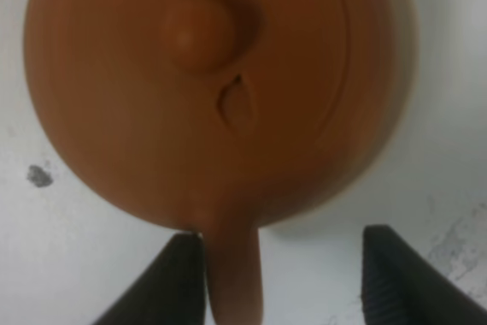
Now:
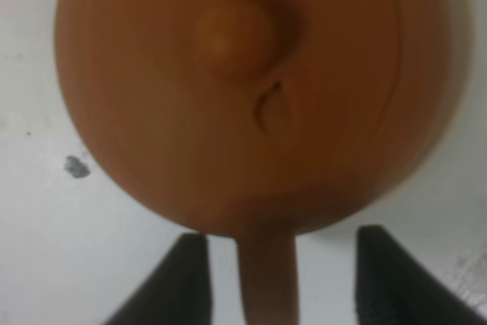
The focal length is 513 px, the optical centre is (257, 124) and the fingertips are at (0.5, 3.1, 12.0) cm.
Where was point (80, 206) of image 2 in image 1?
[44, 215]
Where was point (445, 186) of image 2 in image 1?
[396, 184]
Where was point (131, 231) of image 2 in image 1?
[97, 237]
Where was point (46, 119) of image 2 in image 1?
[8, 128]
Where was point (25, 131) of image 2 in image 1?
out of view
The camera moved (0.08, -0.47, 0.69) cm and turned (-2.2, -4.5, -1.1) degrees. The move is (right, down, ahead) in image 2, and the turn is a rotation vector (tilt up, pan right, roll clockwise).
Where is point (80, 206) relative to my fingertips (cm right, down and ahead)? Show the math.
In image 1: (44, 215)
Lens distortion: small
Without the rotation = (44, 215) rotated by (2.2, 4.5, 1.1) degrees = (89, 189)
Disparity in y = 189 − 206 = -17 px
Pixels from centre = 189 − 124 = 65 px
Depth = (focal length × move down − pixels from centre × move ahead) ÷ disparity = (513 × (-0.47) − 65 × 0.69) ÷ (-17) = (-241.11 − 44.85) ÷ (-17) = -285.96 ÷ (-17) = 16.8 cm
Right of the camera = (x − centre x) × depth ÷ focal length = (80 − 257) × 16.8 ÷ 513 = -5.8 cm
Down from the camera = (y − centre y) × depth ÷ focal length = (206 − 124) × 16.8 ÷ 513 = 2.7 cm
Offset = (right, down, depth) − fingertips = (-5.8, 2.7, 16.8) − (0.5, 3.1, 12.0) = (-6.3, -0.4, 4.8) cm
If I closed now, would that point be between the fingertips? no
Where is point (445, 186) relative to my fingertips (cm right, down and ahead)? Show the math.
In image 1: (396, 184)
Lens distortion: small
Without the rotation = (396, 184) rotated by (2.2, 4.5, 1.1) degrees = (439, 168)
Disparity in y = 168 − 186 = -18 px
Pixels from centre = 168 − 124 = 44 px
Depth = (focal length × move down − pixels from centre × move ahead) ÷ disparity = (513 × (-0.47) − 44 × 0.69) ÷ (-18) = (-241.11 − 30.36) ÷ (-18) = -271.47 ÷ (-18) = 15.1 cm
Right of the camera = (x − centre x) × depth ÷ focal length = (445 − 257) × 15.1 ÷ 513 = 5.5 cm
Down from the camera = (y − centre y) × depth ÷ focal length = (186 − 124) × 15.1 ÷ 513 = 1.8 cm
Offset = (right, down, depth) − fingertips = (5.5, 1.8, 15.1) − (0.5, 3.1, 12.0) = (5.0, -1.3, 3.1) cm
If I closed now, would that point be between the fingertips? no
